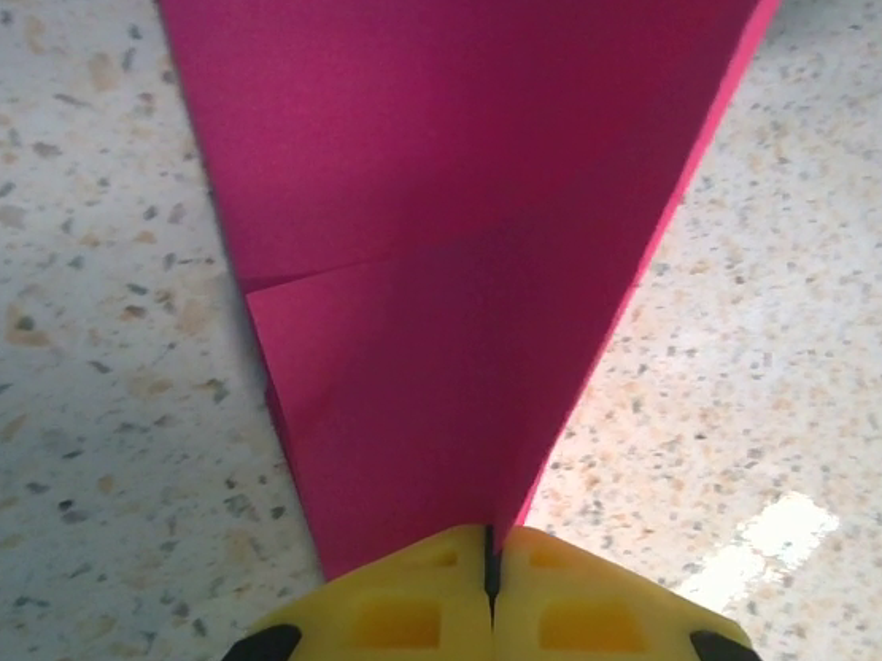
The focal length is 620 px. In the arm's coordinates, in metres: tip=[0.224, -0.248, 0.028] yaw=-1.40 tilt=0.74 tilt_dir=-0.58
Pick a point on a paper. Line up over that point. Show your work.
Paper: at (455, 223)
Going straight down, the gripper lands at: (440, 531)
Error right in the image ≈ 0.003 m
Error up in the image ≈ 0.055 m
Image right, in the arm's axes = (cos(yaw), sin(yaw)) = (cos(-1.40), sin(-1.40)) = (0.170, -0.985)
Image up, in the arm's axes = (-sin(yaw), cos(yaw)) = (0.985, 0.170)
Move = error right * image right + error up * image up = 0.003 * (0.170, -0.985) + 0.055 * (0.985, 0.170) = (0.055, 0.006) m
New position = tip + move = (0.224, -0.248) + (0.055, 0.006) = (0.279, -0.242) m
Distance to move = sqrt(0.055^2 + 0.006^2) = 0.055 m
Lined up before the move (within 0.02 m)? 0.055 >= 0.02, so no
